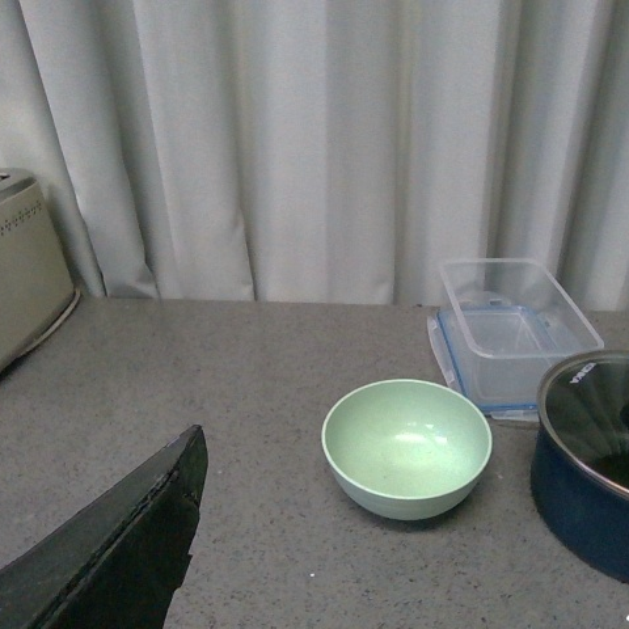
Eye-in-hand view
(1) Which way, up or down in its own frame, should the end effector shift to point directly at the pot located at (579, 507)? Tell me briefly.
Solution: Move the gripper down.
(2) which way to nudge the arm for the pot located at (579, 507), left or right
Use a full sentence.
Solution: To grasp the pot located at (579, 507), the jaws have to slide right.
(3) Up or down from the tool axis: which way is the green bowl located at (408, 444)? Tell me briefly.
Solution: Move down.
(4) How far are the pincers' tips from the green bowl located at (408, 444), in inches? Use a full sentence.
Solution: Distance from the claw tips to the green bowl located at (408, 444) is estimated at 14.7 inches.
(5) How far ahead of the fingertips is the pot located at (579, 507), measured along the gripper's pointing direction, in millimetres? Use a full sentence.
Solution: Depth-wise, along the approach, the pot located at (579, 507) lies in front of the fingers by 168 millimetres.
